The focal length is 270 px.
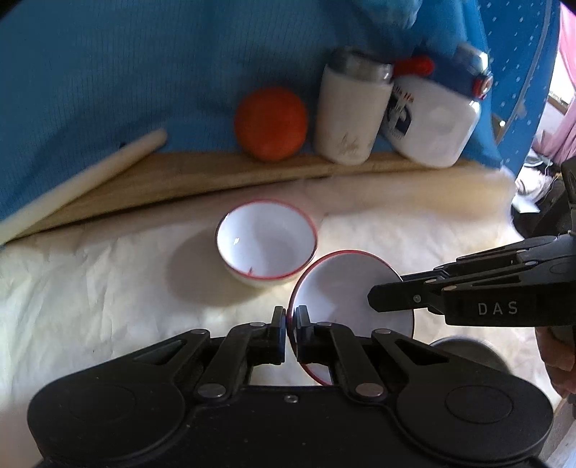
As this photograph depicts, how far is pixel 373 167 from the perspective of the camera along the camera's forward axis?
27.7 centimetres

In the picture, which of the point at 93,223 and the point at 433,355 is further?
the point at 93,223

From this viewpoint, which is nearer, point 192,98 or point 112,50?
point 112,50

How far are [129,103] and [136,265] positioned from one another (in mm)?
167

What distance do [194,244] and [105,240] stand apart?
10.8cm

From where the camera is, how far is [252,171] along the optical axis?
0.240 metres

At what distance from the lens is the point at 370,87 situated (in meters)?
0.194

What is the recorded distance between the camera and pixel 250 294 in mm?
232

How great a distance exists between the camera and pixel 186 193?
231 millimetres

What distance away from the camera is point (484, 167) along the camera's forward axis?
0.307 metres

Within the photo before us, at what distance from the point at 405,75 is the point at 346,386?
0.297 m

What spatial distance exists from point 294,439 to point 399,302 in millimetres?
135

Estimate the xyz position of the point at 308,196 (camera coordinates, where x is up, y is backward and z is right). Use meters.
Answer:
(0.059, -0.306, 0.021)

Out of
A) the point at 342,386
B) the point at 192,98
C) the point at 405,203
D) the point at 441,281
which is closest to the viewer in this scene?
the point at 342,386

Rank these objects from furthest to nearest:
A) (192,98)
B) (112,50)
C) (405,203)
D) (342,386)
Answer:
(405,203)
(192,98)
(112,50)
(342,386)

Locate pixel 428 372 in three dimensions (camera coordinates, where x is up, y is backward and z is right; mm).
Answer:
(-35, -63, 39)

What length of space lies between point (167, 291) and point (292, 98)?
208mm

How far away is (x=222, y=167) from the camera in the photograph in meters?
0.241

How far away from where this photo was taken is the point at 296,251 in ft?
0.852

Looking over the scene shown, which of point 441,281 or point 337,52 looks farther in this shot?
point 337,52

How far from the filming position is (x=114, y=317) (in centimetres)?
19.9

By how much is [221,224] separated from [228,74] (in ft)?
0.485

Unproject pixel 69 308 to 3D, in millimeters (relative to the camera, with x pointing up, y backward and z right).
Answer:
(-60, -194, -217)
